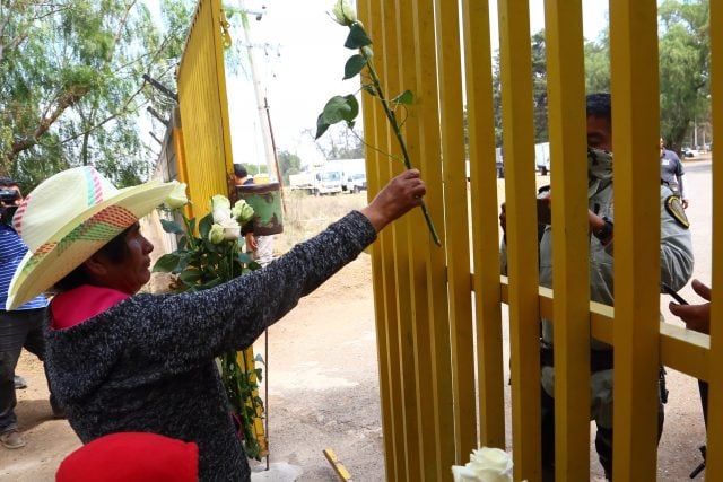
Q: What is the length of the straw hat at 73,225 at its widest or tallest, whichever is longer (meters)? Reply in plain English.
A: The actual length of the straw hat at 73,225 is close to 0.37 meters.
Q: How long is it, the bouquet of white rose at 210,272 (meters)? Reply in plain English.
A: Along its longest axis, the bouquet of white rose at 210,272 measures 0.76 meters.
Q: Quick question, how long is the hat brim at 83,239 (meters)? Reply in plain English.
A: The physical length of the hat brim at 83,239 comes to roughly 0.36 meters.
Q: Now determine: the straw hat at 73,225 or the bouquet of white rose at 210,272, which is farther from the camera? Reply in plain English.
A: Of the straw hat at 73,225 and the bouquet of white rose at 210,272, the one sitting further away is the bouquet of white rose.
